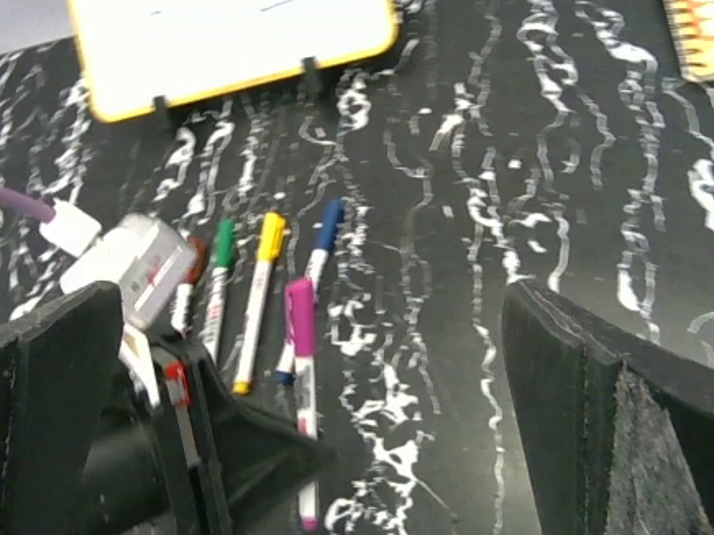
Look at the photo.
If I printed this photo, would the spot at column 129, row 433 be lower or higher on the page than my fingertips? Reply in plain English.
The spot at column 129, row 433 is lower in the photo.
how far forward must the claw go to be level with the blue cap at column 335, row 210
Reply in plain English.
Counting only the direction the gripper points, the blue cap at column 335, row 210 is ahead of the jaw tips by 23.9 cm.
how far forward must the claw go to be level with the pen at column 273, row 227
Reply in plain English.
Counting only the direction the gripper points, the pen at column 273, row 227 is ahead of the jaw tips by 23.6 cm.
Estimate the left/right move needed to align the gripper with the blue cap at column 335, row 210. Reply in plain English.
The TCP must translate sideways to align with the blue cap at column 335, row 210, by 0.4 cm right.
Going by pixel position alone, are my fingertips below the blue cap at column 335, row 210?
Yes.
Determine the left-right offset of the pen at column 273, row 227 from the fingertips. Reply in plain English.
The horizontal offset in the image from the tool tip to the pen at column 273, row 227 is 4.4 cm left.
